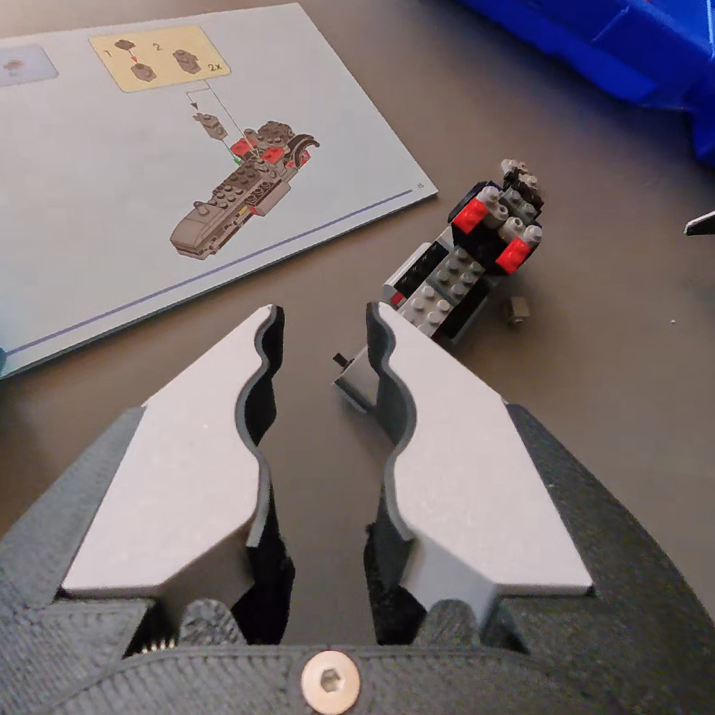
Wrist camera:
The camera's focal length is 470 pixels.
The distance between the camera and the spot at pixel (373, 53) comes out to 0.257m.
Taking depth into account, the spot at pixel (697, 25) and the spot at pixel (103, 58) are 0.343m apart.
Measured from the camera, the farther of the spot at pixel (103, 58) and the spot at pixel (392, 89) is the spot at pixel (392, 89).
